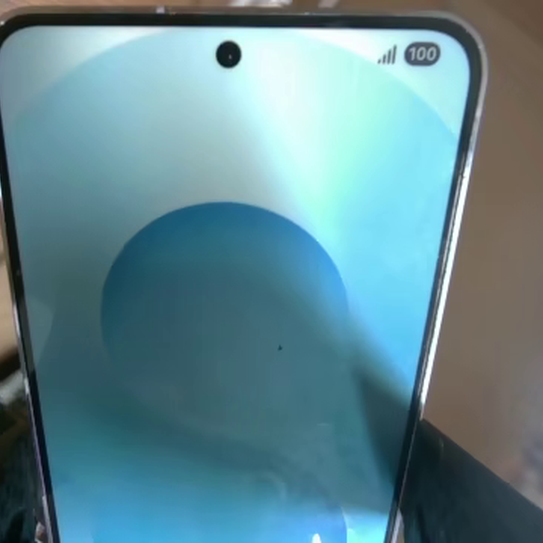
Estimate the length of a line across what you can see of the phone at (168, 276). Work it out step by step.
True span ≈ 7.2 cm
Edge pixels: (9, 276), (447, 276)
Span in pixels = 447 − 9 = 438 px
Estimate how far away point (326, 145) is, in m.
0.072
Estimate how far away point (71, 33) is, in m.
0.068
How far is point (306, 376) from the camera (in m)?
0.086
